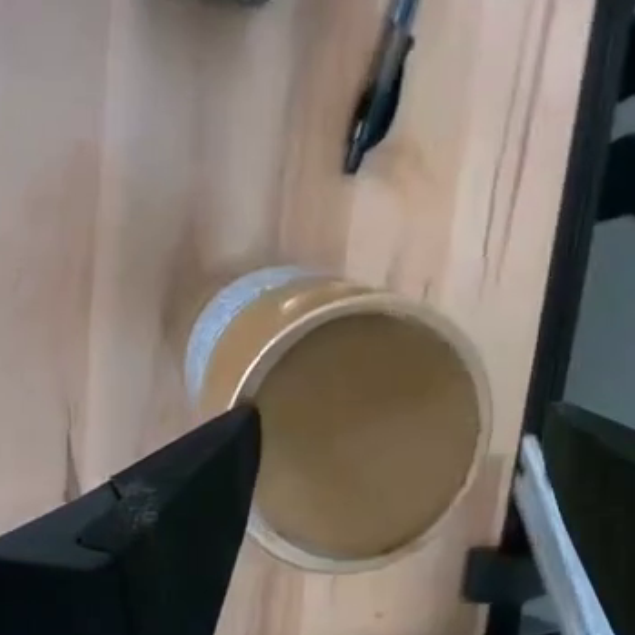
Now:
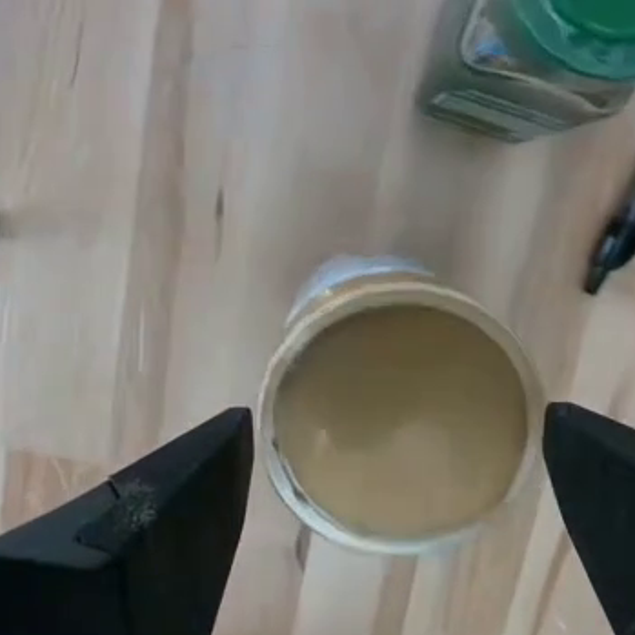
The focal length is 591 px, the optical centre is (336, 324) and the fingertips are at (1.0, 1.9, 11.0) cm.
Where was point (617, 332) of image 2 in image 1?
[381, 215]
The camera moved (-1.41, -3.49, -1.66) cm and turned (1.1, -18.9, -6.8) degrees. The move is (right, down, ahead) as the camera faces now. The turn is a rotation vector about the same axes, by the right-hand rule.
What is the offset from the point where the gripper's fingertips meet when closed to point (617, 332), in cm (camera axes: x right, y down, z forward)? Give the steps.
Same point in image 1: (381, 215)
Lens distortion: small
With the camera's turn undone = (381, 215) rotated by (-1.1, 18.9, 6.8) degrees = (603, 237)
Shift in y = 237 − 332 = -95 px
Pixels from centre = 237 − 324 = -87 px
Depth = (focal length × move down − pixels from centre × move ahead) / shift = (591 × (-3.49) − (-87) × (-1.66)) / (-95) = (-2062.59 − 144.42) / (-95) = -2207.01 / (-95) = 23.2 cm
Right of the camera = (x − centre x) × depth / focal length = (617 − 336) × 23.2 / 591 = 11.0 cm
Down from the camera = (y − centre y) × depth / focal length = (332 − 324) × 23.2 / 591 = 0.3 cm
Offset = (right, down, depth) − fingertips = (11.0, 0.3, 23.2) − (1.0, 1.9, 11.0) = (10.0, -1.6, 12.2) cm
Would the fingertips close on that exact spot? no
